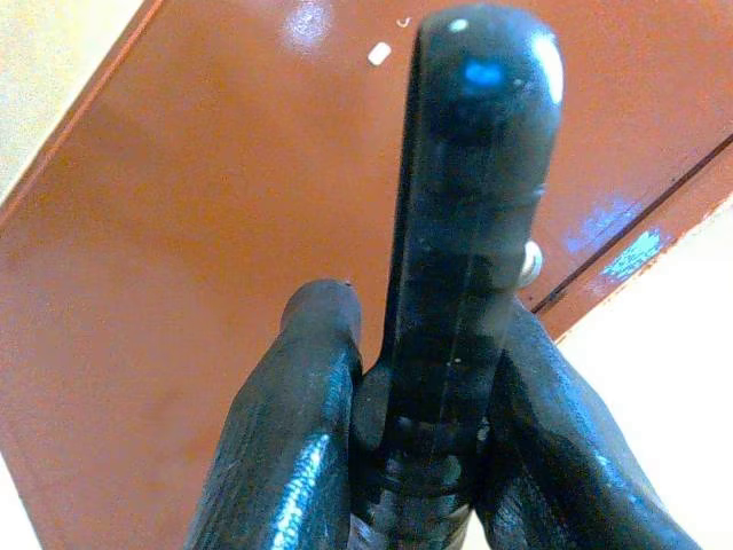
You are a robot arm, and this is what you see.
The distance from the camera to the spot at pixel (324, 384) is 6.8 cm.
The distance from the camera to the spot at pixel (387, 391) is 6.7 cm.
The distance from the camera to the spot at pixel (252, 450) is 6.1 cm.
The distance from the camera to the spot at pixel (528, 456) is 5.7 cm.
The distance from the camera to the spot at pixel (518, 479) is 5.8 cm.
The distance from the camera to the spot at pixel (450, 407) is 6.0 cm.
